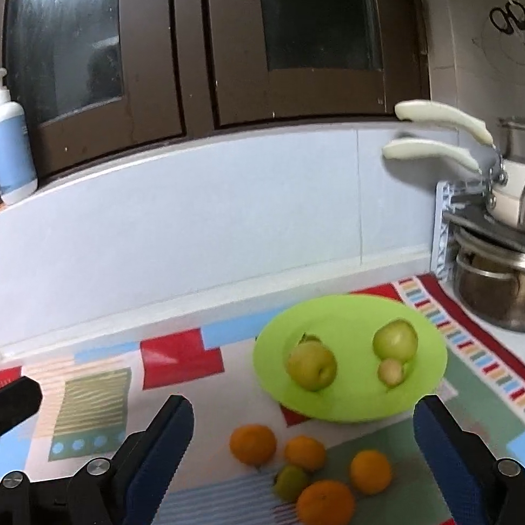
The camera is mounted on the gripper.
Operator: The orange at [326, 503] is the goal: which vertical direction on screen gets the plate at [345, 322] there? Answer in JSON.
Robot: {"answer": "down"}
Operator: Should the green apple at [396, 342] go down or up in the frame in order to reach the orange at [326, 503]? Answer in JSON.
Robot: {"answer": "down"}
Operator: Hey, quick question: would the green apple be narrow enough for the gripper if the fingers open to 0.09 m? Answer in JSON.
Robot: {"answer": true}
Operator: Destination is the plate at [345, 322]. Moving the orange at [326, 503] there: closer to the camera or farther from the camera? Answer in JSON.
Robot: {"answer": "farther"}
